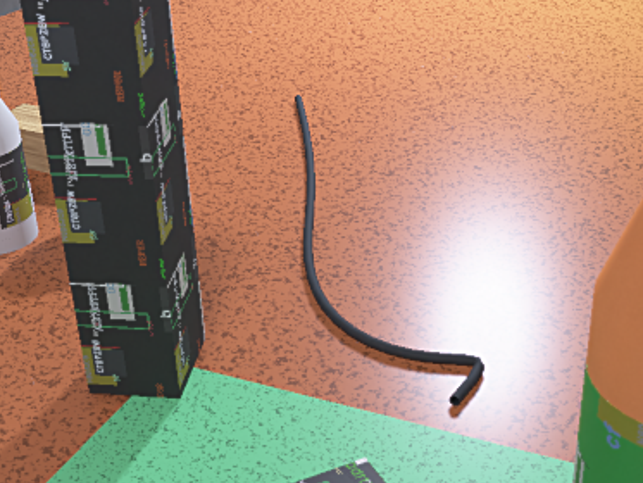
Comparing how far the box @ 118,166 and point 626,71 are from the camera, the farther is point 626,71.
Seen from the camera, of point 631,414 and point 57,301 the further one is point 57,301.
The camera is separated from point 88,257 by 46.2 cm.
The distance between the camera and point 502,345 comes out to 52.4 cm.
The distance between the lens and point 369,335 is 52.6 cm.
The estimated depth of point 443,449 from the camera is 45.6 cm.
